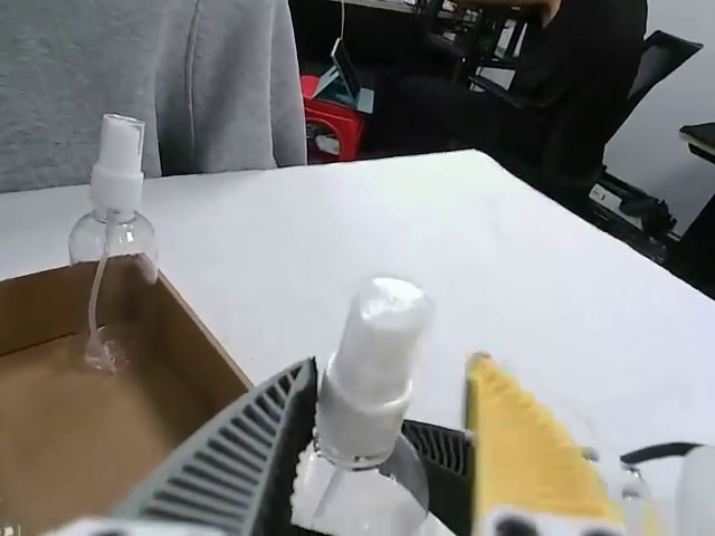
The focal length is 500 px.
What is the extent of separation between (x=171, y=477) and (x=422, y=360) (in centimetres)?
28.4

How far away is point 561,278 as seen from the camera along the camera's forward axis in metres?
0.466

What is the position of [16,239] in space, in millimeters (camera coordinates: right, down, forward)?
(-272, -25, 402)

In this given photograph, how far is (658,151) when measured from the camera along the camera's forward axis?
216.2 cm

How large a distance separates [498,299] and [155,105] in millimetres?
375

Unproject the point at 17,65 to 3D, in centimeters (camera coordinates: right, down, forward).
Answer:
(-27.8, -16.7, 40.9)

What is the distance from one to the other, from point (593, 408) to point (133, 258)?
1.026ft

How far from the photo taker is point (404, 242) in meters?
0.475

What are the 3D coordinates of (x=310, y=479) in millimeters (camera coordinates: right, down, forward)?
(-12, 53, 128)

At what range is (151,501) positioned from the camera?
80 millimetres

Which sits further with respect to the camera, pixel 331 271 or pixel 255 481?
pixel 331 271

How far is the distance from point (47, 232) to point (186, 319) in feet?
0.642

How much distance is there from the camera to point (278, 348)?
0.347m

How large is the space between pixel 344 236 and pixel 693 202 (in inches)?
84.11

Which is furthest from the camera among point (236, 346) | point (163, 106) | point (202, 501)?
point (163, 106)

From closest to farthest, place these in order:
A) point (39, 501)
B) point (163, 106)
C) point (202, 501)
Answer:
point (202, 501)
point (39, 501)
point (163, 106)

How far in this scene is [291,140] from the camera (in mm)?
600

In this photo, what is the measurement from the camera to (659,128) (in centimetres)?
214.3

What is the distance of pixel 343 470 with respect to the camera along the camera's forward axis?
0.424 ft

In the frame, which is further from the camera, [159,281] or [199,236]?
[199,236]

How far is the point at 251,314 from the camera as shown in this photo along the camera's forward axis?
0.371m

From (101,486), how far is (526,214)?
1.532 feet
